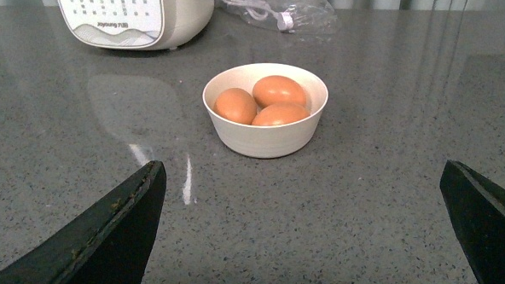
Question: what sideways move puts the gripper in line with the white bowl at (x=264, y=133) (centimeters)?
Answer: 1.3 centimeters to the left

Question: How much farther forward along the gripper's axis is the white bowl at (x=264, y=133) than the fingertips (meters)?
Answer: Approx. 0.153 meters

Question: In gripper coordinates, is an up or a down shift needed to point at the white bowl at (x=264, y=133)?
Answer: Down

